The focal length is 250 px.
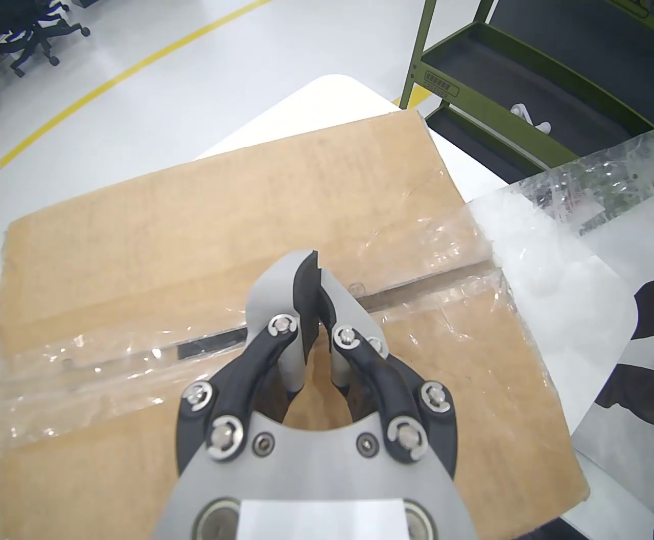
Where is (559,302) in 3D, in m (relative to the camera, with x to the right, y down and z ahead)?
(0.299, 0.037, 0.285)

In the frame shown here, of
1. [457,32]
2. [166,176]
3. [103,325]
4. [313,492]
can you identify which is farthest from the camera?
[457,32]

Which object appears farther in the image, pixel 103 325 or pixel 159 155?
pixel 159 155

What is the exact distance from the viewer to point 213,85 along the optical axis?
137.0cm

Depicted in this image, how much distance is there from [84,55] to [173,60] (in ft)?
2.794

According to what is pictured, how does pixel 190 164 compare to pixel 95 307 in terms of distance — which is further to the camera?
pixel 190 164

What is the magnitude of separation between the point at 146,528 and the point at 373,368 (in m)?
0.136

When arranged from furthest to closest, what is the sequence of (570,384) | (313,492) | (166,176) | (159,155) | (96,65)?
(96,65), (159,155), (570,384), (166,176), (313,492)

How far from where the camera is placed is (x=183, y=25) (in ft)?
5.327

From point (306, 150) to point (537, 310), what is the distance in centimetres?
32.9

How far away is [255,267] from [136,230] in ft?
0.268

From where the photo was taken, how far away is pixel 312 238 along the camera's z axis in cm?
14.8

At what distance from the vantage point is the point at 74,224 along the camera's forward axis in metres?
0.153

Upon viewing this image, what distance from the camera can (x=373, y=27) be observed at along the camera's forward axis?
4.910 ft

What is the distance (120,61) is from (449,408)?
2511 mm

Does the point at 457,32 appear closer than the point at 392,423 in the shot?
No

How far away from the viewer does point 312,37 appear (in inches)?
58.41

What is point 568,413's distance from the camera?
0.247m

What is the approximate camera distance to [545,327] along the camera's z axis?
0.279 m

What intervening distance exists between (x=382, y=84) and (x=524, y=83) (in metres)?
0.835

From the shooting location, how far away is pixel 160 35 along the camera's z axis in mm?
1596

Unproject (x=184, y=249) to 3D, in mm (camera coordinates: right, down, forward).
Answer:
(-81, -14, 145)

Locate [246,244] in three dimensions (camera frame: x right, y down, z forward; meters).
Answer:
(-0.043, -0.017, 0.147)
